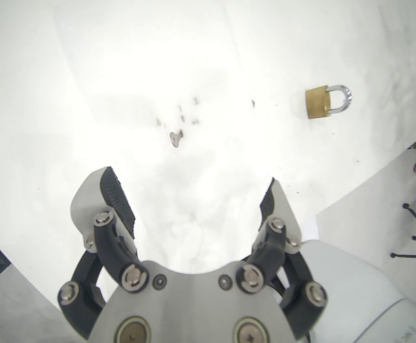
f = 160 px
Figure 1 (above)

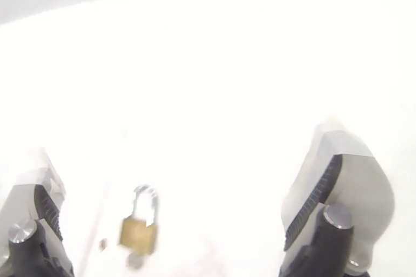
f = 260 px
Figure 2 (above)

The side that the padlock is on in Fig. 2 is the left.
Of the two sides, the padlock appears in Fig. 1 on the right.
